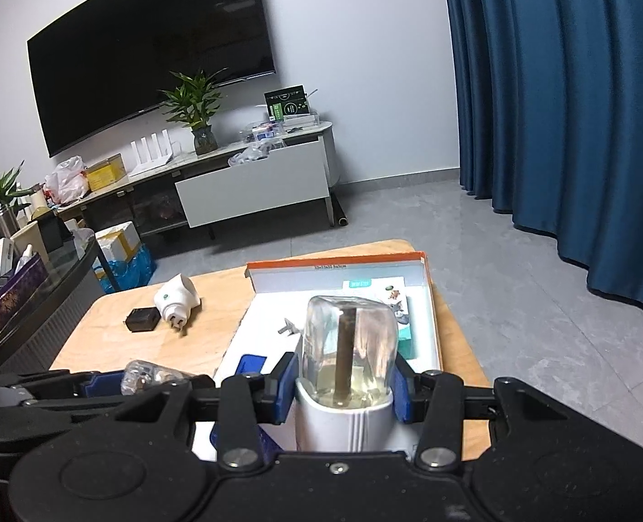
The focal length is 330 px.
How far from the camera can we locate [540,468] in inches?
1.68

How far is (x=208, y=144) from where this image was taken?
1.385m

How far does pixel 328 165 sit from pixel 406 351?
3.734 ft

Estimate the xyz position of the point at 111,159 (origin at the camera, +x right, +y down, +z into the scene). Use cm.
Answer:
(-106.8, -52.4, 141.4)

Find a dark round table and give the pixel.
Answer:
(42,296)

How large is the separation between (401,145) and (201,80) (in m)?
1.049

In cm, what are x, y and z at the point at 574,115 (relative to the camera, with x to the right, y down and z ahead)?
(77.0, -46.8, 75.3)

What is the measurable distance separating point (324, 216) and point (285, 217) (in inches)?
8.12

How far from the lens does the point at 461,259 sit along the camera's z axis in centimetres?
110.2

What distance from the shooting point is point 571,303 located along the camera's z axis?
0.791m

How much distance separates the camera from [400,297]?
332 millimetres

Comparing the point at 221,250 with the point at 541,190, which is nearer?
the point at 541,190

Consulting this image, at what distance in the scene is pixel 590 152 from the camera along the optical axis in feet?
2.407

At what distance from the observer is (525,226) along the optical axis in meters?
1.174

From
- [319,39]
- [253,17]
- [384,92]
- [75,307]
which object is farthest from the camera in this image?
[384,92]

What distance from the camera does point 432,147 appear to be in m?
1.678

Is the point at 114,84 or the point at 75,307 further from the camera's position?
the point at 114,84

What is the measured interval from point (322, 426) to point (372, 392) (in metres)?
0.020
